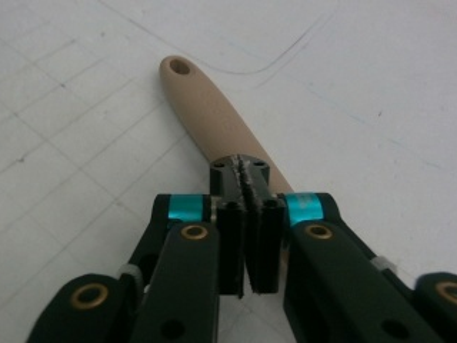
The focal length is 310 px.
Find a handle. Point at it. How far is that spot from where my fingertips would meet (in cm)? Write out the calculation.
Where the fingertips would meet: pixel (228, 189), depth ≈ 11.2 cm
Handle: pixel (223, 139), depth ≈ 10.6 cm
Forward = object depth − fingertip depth = 10.6 − 11.2 = -0.6 cm
Right of the fingertips ≈ -0.2 cm
Down from the fingertips ≈ -1.7 cm
Total distance = √(forward² + right² + down²) = √((-0.6)² + (-0.2)² + (-1.7)²) = 1.8 cm
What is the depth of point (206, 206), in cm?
8.0
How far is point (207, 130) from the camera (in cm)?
11.2
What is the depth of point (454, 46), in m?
0.200
